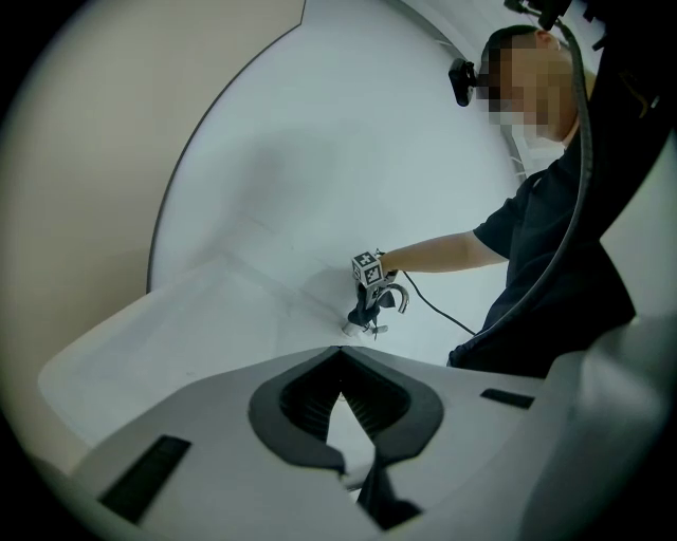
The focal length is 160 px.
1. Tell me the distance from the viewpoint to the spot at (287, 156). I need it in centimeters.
43.2
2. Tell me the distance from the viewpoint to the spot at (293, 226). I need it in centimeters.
49.2
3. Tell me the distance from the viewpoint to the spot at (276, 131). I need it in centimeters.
39.8
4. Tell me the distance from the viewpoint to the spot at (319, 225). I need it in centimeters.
51.8
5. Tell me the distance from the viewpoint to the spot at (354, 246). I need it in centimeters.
57.4
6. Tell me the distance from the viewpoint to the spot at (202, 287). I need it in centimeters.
37.7
